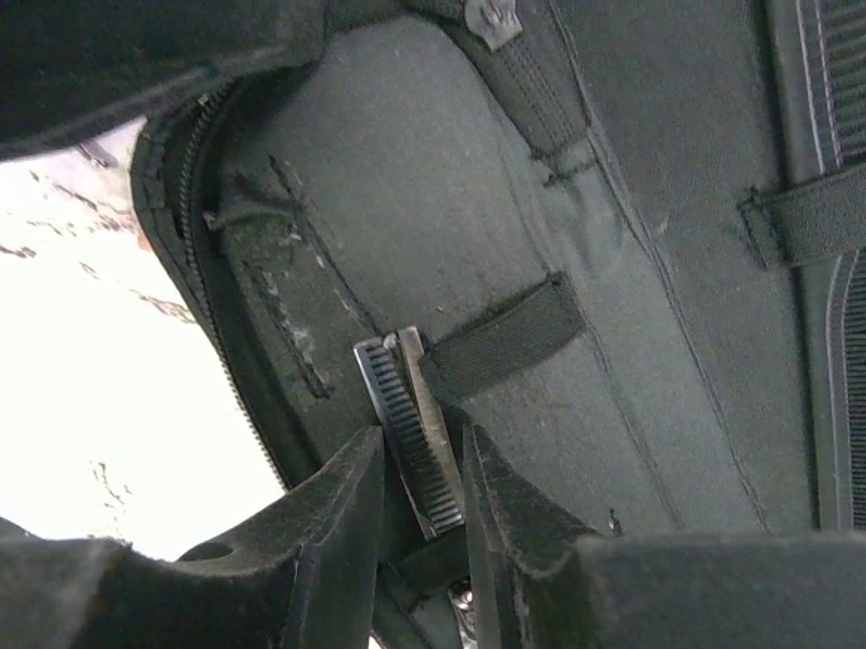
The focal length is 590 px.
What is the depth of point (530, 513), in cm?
8.7
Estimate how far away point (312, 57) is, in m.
0.13
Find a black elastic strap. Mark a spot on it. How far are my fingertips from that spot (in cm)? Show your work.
Where the fingertips would meet: pixel (422, 438), depth ≈ 14.9 cm
Black elastic strap: pixel (865, 205), depth ≈ 11.2 cm
Ahead = object depth − fingertip depth = 11.2 − 14.9 = -3.7 cm
Right of the fingertips ≈ 8.7 cm
Down from the fingertips ≈ -5.0 cm
Straight-line distance = √(ahead² + right² + down²) = √((-3.7)² + 8.7² + (-5.0)²) = 10.7 cm
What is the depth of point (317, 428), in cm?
15.4
